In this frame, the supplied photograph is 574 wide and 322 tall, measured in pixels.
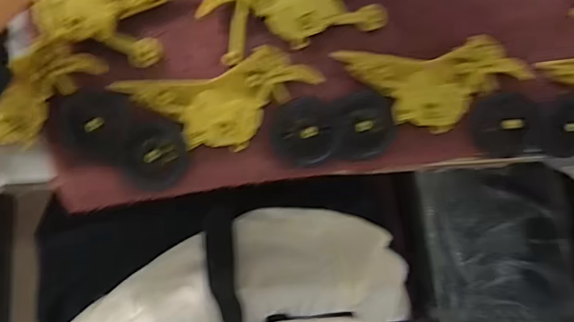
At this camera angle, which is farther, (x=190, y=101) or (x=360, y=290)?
(x=360, y=290)

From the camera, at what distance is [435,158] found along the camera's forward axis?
0.29 metres

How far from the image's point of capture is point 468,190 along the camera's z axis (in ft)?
3.22

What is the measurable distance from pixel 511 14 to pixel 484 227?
2.526 feet

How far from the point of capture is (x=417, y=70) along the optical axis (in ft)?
0.88

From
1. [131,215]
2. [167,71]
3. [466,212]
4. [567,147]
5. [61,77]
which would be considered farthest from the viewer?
[466,212]

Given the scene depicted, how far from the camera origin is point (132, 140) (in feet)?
0.77

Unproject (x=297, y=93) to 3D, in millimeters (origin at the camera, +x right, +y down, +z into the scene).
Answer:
(5, -37, 253)

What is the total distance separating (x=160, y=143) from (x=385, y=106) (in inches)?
4.96

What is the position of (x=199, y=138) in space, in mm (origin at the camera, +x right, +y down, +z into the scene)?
(-48, -12, 244)

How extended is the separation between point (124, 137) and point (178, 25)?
0.227 ft

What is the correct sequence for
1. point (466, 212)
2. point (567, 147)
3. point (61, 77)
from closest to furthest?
1. point (61, 77)
2. point (567, 147)
3. point (466, 212)

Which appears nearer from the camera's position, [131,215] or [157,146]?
[157,146]

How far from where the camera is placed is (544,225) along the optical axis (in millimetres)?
987

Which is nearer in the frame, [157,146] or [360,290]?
[157,146]

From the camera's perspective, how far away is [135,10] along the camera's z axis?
0.23m

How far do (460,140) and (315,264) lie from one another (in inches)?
6.57

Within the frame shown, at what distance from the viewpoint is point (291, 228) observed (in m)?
0.41

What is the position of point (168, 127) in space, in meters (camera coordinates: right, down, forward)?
(-0.064, -0.018, 0.240)

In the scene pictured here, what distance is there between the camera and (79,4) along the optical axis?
223 mm

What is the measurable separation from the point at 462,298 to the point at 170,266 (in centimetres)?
75.0

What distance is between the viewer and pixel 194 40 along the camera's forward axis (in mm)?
249

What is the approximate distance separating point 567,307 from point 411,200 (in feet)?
1.34
